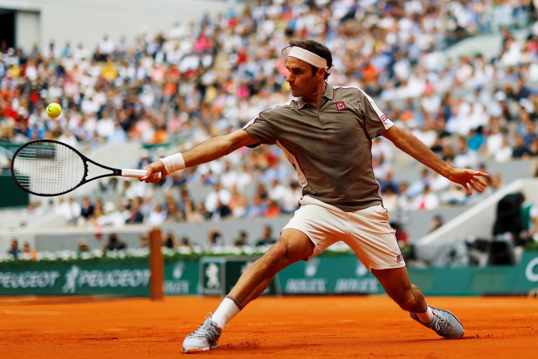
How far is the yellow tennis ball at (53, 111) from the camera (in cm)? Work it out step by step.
Edge pixels: (53, 102), (53, 118)
Physical size ≈ 13.9 cm
Apparent size = 118 - 102 = 16 px
Focal length ≈ 830 px
Depth = focal length * physical size / apparent size = 830 * 13.9 / 16 = 721.1 cm
